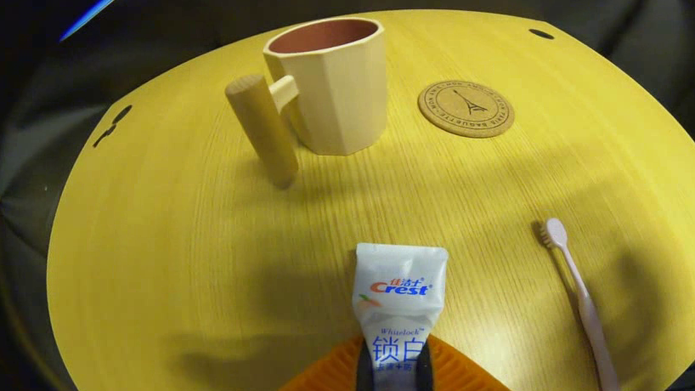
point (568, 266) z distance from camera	0.129m
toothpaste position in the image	(397, 311)
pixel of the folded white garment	Not visible
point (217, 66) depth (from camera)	0.358m
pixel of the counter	(195, 269)
